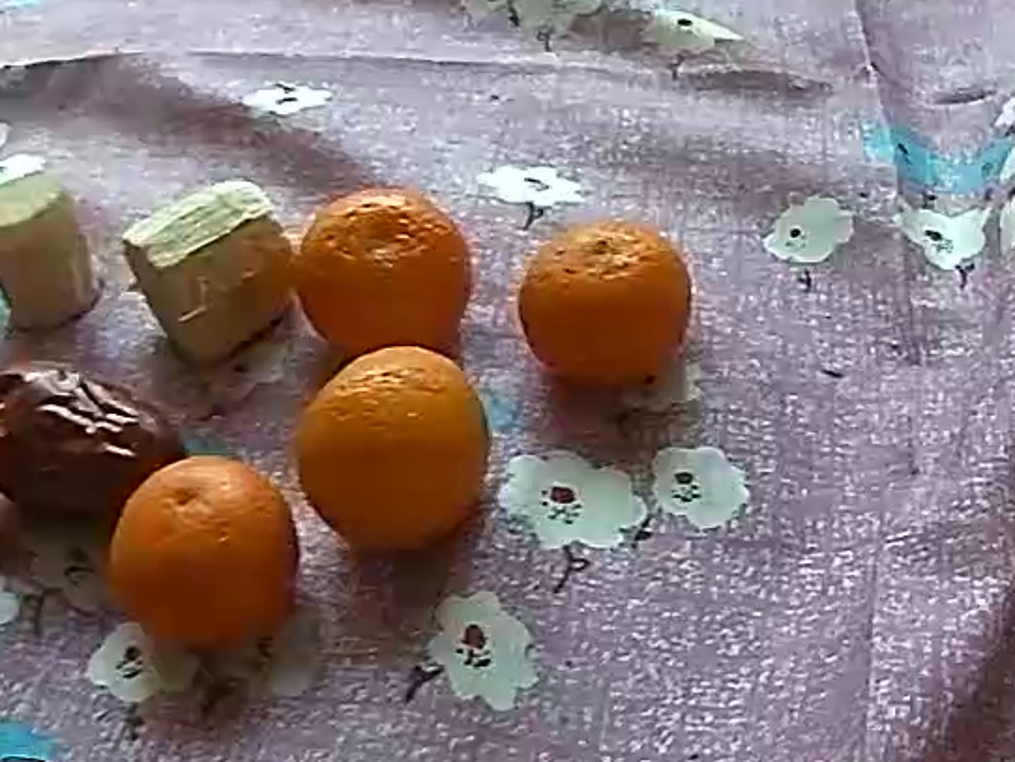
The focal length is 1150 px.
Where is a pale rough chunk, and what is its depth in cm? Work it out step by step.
Location: (210, 253)
Edges: (149, 306), (284, 231)
Apparent span = sqrt((284 - 149)^2 + (306 - 231)^2) = 154 px
Actual span: about 3.3 cm
Depth = focal length * actual span / apparent span = 1150 * 3.3 / 154 = 24.6 cm
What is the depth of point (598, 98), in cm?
30.0
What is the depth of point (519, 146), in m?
0.292
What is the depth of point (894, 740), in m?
0.143
